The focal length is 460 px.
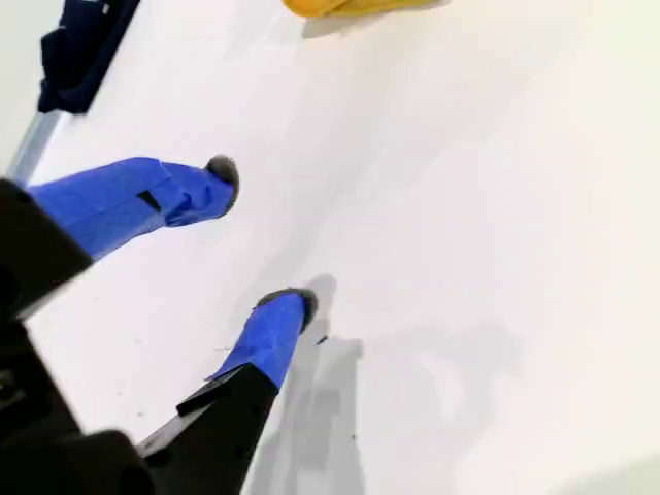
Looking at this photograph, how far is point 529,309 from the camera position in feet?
0.42

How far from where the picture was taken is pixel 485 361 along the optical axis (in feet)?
0.43

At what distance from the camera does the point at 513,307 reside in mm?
131

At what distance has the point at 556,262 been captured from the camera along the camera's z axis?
127 millimetres

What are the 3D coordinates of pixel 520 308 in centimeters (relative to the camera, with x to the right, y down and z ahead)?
(5.2, 1.7, 13.0)

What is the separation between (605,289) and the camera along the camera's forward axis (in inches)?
4.62

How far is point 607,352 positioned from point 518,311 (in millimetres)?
24

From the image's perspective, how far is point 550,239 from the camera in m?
0.13

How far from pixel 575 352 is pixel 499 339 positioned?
2.0cm

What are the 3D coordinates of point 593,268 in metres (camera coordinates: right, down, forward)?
(0.067, 0.006, 0.120)

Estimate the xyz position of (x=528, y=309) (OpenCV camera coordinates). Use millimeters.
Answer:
(53, 17, 128)

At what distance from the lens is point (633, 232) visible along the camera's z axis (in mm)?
116

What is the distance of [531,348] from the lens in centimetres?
12.5

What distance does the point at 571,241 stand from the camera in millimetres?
125
